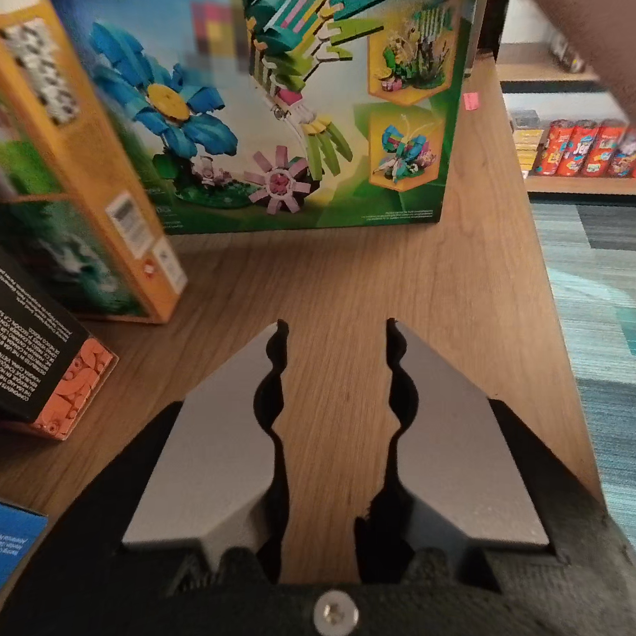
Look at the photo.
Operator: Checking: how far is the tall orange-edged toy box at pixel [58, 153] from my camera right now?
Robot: 18.8 cm
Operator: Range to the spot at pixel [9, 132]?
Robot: 18.3 cm
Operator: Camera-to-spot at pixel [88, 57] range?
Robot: 25.3 cm
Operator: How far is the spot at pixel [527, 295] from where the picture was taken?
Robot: 23.7 cm
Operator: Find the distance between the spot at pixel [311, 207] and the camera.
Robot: 29.8 cm
